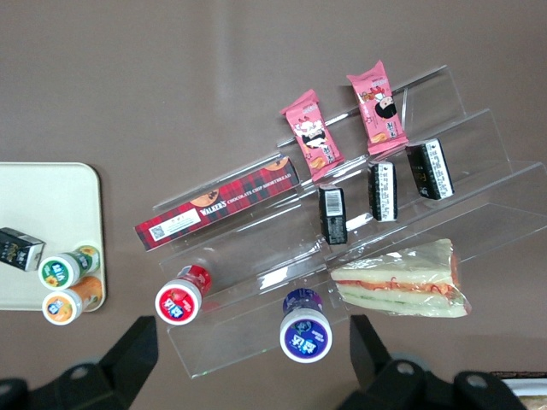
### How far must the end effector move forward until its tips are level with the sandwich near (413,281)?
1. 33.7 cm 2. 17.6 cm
2

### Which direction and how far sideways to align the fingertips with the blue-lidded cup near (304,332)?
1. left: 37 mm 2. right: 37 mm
2

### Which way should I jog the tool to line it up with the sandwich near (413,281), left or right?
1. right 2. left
1

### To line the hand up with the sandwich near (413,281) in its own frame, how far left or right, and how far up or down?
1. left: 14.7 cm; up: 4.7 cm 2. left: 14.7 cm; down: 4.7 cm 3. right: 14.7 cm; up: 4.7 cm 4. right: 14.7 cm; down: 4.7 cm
4

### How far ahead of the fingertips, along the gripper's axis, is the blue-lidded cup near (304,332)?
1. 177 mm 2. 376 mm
1

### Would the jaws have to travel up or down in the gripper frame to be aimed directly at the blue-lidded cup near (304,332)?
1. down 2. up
1

